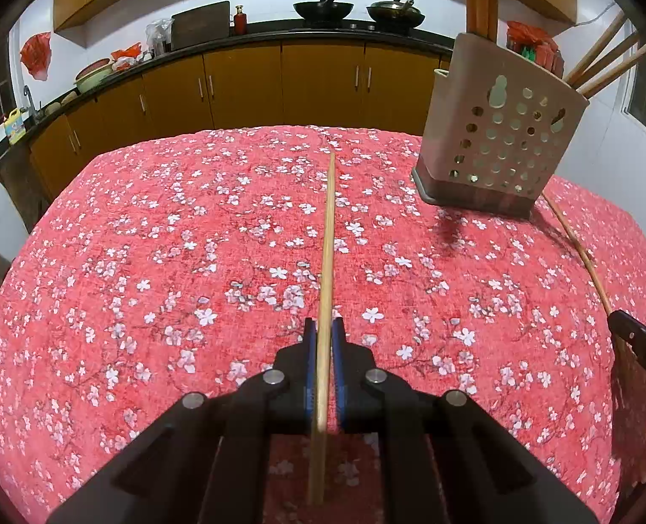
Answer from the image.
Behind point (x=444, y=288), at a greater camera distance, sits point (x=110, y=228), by 1.1 in.
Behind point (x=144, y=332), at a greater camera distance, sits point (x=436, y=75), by 1.1 in.
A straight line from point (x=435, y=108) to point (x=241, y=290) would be 7.8 in long.
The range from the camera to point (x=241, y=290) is 5.8 in.
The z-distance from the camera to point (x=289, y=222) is 7.3 in.
